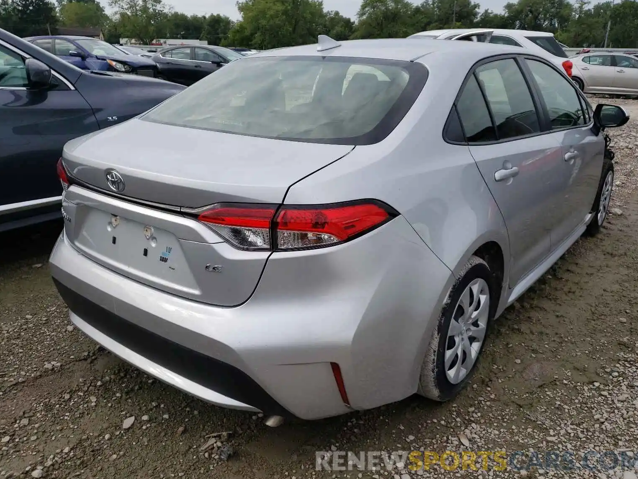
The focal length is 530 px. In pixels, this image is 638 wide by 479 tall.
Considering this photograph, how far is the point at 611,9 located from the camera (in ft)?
236

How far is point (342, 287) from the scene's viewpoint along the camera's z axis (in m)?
1.69

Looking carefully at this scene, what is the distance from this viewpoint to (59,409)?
2359mm

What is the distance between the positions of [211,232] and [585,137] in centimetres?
282

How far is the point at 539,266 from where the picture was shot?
10.2ft

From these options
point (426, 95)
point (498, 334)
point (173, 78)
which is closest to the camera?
point (426, 95)

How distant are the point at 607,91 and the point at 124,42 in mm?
71058

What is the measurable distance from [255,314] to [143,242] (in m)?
0.52

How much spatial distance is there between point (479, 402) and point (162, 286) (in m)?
1.53

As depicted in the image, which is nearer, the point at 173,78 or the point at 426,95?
the point at 426,95

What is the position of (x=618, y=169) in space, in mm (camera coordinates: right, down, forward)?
(3908, -919, 6841)

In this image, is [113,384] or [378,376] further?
[113,384]

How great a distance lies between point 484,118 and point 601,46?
2953 inches

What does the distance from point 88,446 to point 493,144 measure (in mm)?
2177

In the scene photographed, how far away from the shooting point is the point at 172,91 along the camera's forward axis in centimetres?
449

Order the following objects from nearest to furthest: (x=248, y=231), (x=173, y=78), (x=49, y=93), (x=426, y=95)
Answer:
1. (x=248, y=231)
2. (x=426, y=95)
3. (x=49, y=93)
4. (x=173, y=78)

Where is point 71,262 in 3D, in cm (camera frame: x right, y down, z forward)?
(-104, 10, 223)

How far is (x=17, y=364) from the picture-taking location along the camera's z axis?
2.68 m

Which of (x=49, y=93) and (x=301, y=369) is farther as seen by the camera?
(x=49, y=93)

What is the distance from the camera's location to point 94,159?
2.04 meters

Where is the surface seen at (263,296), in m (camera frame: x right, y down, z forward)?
(-0.18, 0.18, 1.71)

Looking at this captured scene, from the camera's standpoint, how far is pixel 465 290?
220 centimetres

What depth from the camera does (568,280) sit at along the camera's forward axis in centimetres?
370
